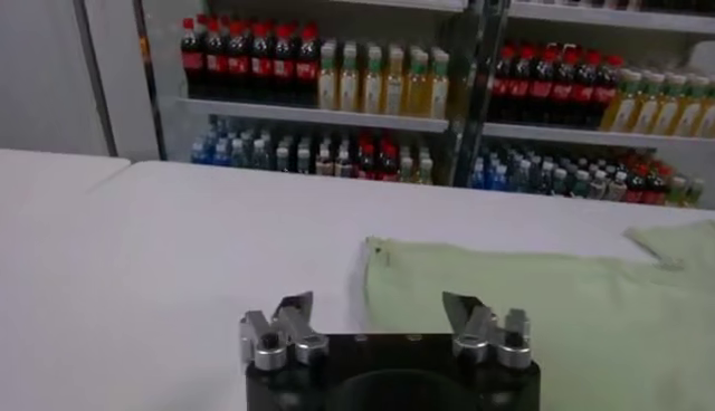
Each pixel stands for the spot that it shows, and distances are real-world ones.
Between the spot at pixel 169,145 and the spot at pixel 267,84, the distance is 0.40 metres.
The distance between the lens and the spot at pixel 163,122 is 1.24 metres.
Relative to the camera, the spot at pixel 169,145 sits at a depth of 1.24 metres.
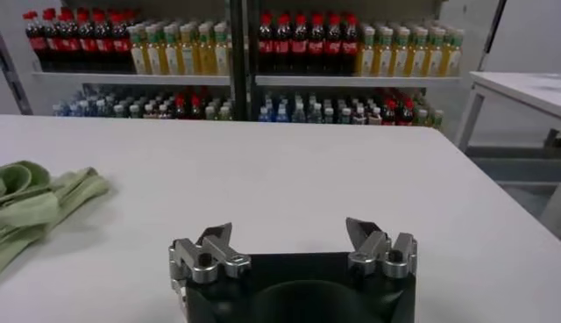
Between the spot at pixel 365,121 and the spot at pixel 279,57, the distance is 0.48 metres.
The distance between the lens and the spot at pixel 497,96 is 0.97 metres.
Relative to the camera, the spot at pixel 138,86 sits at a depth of 1.55 metres.
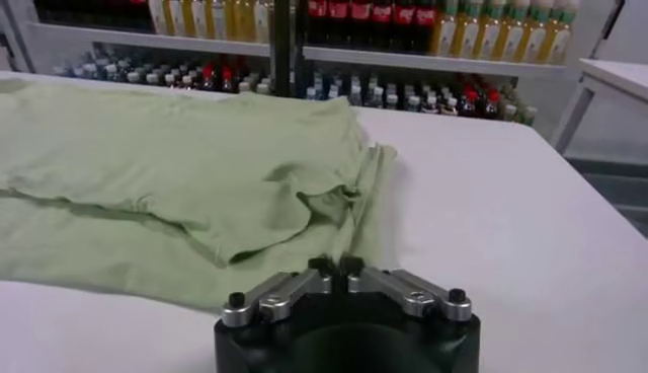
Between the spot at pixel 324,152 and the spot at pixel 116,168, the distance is 0.21 metres.
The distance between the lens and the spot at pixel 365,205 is 0.28 metres.
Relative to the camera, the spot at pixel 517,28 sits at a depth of 1.08 metres.
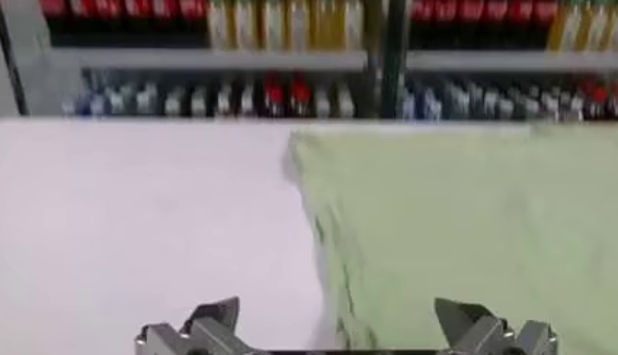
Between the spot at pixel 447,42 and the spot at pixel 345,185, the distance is 1.01 metres.
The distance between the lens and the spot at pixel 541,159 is 0.59 metres.
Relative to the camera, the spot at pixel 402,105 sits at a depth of 1.34 metres.
